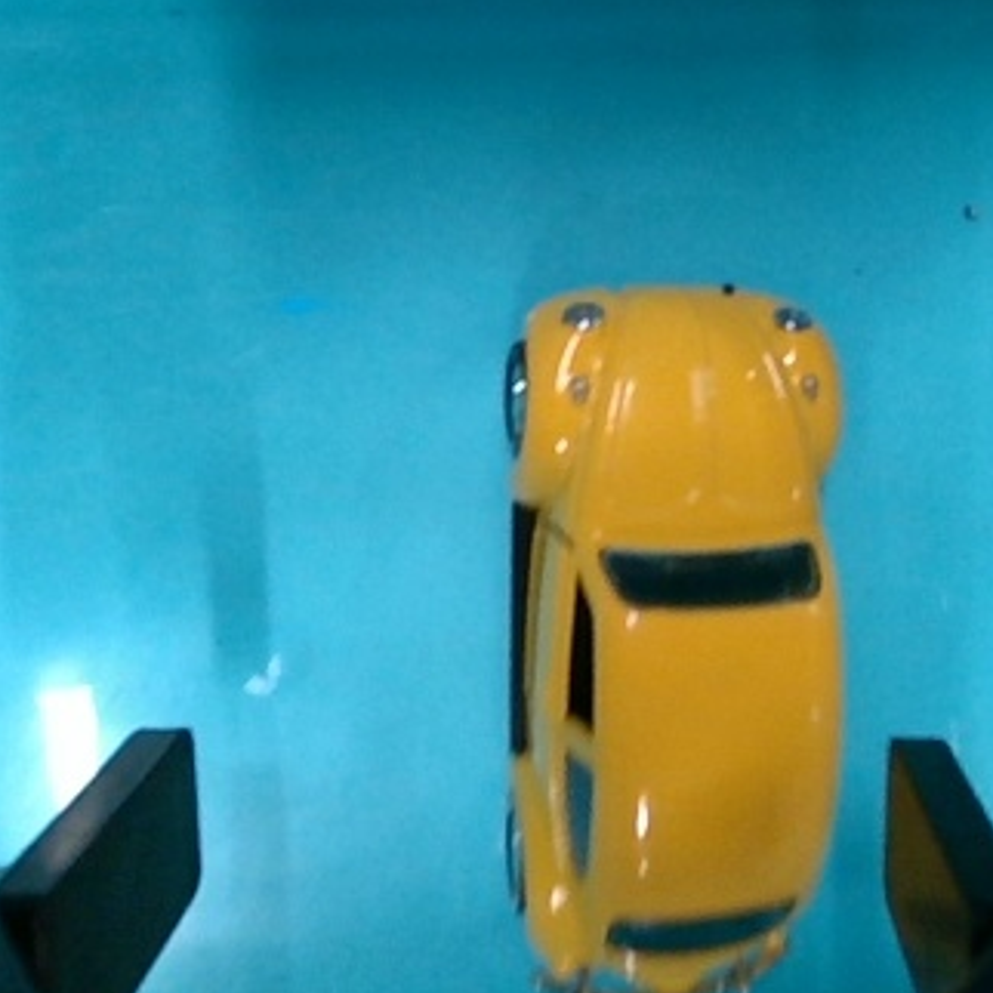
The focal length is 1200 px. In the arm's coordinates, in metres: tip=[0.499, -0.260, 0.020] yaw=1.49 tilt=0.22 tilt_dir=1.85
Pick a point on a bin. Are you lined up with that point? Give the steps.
Bin: at (103, 359)
Spot straight below the gripper: (543, 733)
Gap right in the image: about -0.067 m
Gap up in the image: about 0.055 m
Image right, in the arm's axes = (cos(yaw), sin(yaw)) = (cos(1.49), sin(1.49)) = (0.081, 0.997)
Image up, in the arm's axes = (-sin(yaw), cos(yaw)) = (-0.997, 0.081)
Move = gap right * image right + gap up * image up = -0.067 * (0.081, 0.997) + 0.055 * (-0.997, 0.081) = (-0.060, -0.062) m
Target = tip + move = (0.499, -0.260) + (-0.060, -0.062) = (0.439, -0.322) m
Length of the move = sqrt((-0.060)^2 + (-0.062)^2) = 0.086 m
Lined up (within 0.02 m)? 0.086 >= 0.02, so no
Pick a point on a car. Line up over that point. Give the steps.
Car: at (673, 649)
Spot straight below the gripper: (543, 733)
Gap right in the image: about 0.017 m
Gap up in the image: about 0.015 m
Image right, in the arm's axes = (cos(yaw), sin(yaw)) = (cos(1.49), sin(1.49)) = (0.081, 0.997)
Image up, in the arm's axes = (-sin(yaw), cos(yaw)) = (-0.997, 0.081)
Move = gap right * image right + gap up * image up = 0.017 * (0.081, 0.997) + 0.015 * (-0.997, 0.081) = (-0.014, 0.018) m
Target = tip + move = (0.499, -0.260) + (-0.014, 0.018) = (0.485, -0.242) m
Length of the move = sqrt((-0.014)^2 + 0.018^2) = 0.023 m
Lined up before the move (within 0.02 m)? 0.023 >= 0.02, so no
